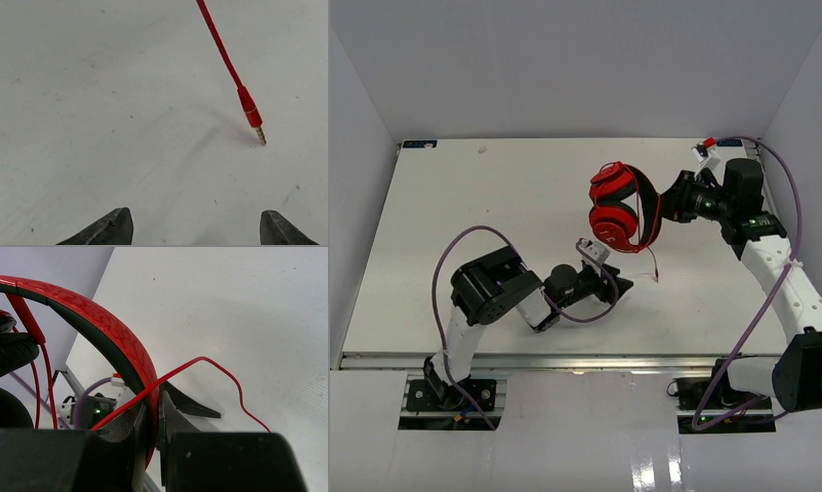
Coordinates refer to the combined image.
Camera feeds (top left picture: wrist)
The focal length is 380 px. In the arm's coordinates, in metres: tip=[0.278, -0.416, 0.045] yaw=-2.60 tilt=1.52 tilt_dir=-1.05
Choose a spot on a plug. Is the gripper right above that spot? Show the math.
Plug: at (251, 120)
Going straight down, the gripper lands at: (177, 243)
Offset right in the picture ≈ 0.036 m
Offset up in the picture ≈ 0.077 m
Picture right, in the arm's axes = (cos(yaw), sin(yaw)) = (cos(-2.60), sin(-2.60)) = (-0.857, -0.516)
Picture up, in the arm's axes = (-sin(yaw), cos(yaw)) = (0.516, -0.857)
Move = offset right · picture right + offset up · picture up = 0.036 · (-0.857, -0.516) + 0.077 · (0.516, -0.857) = (0.009, -0.085) m
Target = tip + move = (0.278, -0.416) + (0.009, -0.085) = (0.287, -0.501) m
Length of the move = √(0.009² + (-0.085)²) = 0.085 m
Lined up (within 0.02 m)? 0.085 ≥ 0.02, so no
